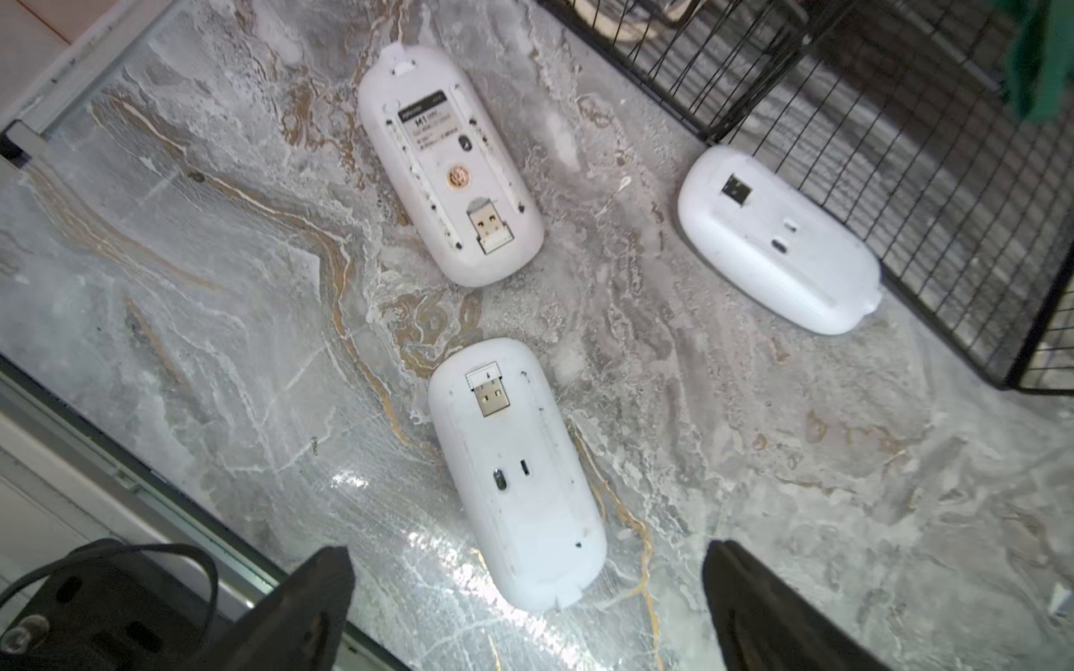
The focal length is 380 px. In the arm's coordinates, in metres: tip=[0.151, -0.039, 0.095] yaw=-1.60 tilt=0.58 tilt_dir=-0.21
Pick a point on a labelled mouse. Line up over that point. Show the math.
Labelled mouse: pixel (451, 162)
Going straight down, the gripper lands at: (510, 486)
Offset right in the picture ~ -0.027 m
Offset up in the picture ~ 0.131 m
Picture right, in the arm's axes = (cos(yaw), sin(yaw)) = (cos(-1.60), sin(-1.60)) = (-0.029, -1.000)
Picture up, in the arm's axes = (-sin(yaw), cos(yaw)) = (1.000, -0.029)
Move = offset right * picture right + offset up * picture up = -0.027 * (-0.029, -1.000) + 0.131 * (1.000, -0.029) = (0.132, 0.023) m
New position = tip + move = (0.151, -0.039) + (0.132, 0.023) = (0.283, -0.016) m
Length of the move = sqrt(0.132**2 + 0.023**2) = 0.134 m
Lined up already (within 0.02 m)? 0.134 >= 0.02, so no
